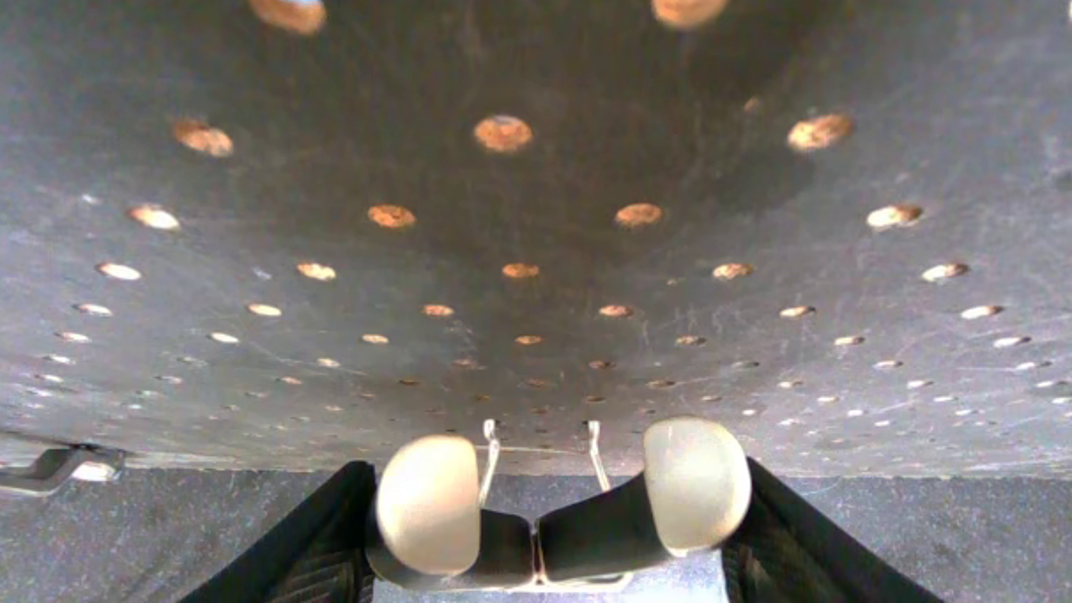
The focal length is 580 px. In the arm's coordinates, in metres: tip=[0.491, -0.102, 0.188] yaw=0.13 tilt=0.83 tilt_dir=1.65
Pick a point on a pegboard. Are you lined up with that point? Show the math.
Pegboard: pixel (398, 204)
Spot straight below the gripper: (534, 501)
Gap right in the image ~ -0.016 m
Gap up in the image ~ 0.026 m
Image right, in the arm's axes = (cos(yaw), sin(yaw)) = (cos(0.13), sin(0.13)) = (0.992, 0.130)
Image up, in the arm's axes = (-sin(yaw), cos(yaw)) = (-0.130, 0.992)
Move = gap right * image right + gap up * image up = -0.016 * (0.992, 0.130) + 0.026 * (-0.130, 0.992) = (-0.019, 0.024) m
Goal = tip + move = (0.491, -0.102) + (-0.019, 0.024) = (0.472, -0.078) m
Length of the move = sqrt((-0.019)**2 + 0.024**2) = 0.031 m
Lined up (within 0.02 m)? 0.031 >= 0.02, so no
